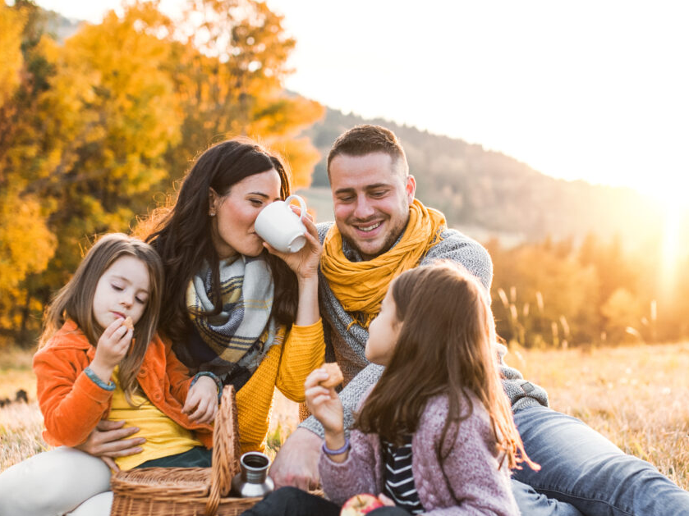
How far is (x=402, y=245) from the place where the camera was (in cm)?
320

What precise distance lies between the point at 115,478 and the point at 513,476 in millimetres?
1585

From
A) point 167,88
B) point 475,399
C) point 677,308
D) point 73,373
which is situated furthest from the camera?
point 677,308

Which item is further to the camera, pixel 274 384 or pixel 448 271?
pixel 274 384

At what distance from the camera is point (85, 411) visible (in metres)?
2.58

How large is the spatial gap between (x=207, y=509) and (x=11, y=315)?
18.1 metres

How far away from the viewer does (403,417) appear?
7.20ft

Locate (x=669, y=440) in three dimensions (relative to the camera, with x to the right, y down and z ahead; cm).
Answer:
(183, 103, 386)

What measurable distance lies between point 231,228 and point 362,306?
2.23 feet

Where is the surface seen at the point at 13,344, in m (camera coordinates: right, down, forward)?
(-7.84, 2.07, 17.19)

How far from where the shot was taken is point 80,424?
2.60 m

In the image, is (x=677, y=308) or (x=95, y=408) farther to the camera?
(x=677, y=308)

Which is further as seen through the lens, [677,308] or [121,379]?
[677,308]

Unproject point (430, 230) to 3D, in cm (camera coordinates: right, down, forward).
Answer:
(41, -12, 331)

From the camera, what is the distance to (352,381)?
292cm

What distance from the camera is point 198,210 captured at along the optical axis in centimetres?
318

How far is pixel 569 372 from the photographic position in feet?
25.5

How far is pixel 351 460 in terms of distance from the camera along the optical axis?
2336mm

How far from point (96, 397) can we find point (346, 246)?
4.44ft

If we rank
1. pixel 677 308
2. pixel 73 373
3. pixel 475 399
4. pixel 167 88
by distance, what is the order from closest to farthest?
pixel 475 399
pixel 73 373
pixel 167 88
pixel 677 308

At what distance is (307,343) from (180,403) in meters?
0.60

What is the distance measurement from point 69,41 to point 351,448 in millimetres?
18460

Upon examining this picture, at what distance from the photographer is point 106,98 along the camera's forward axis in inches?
729
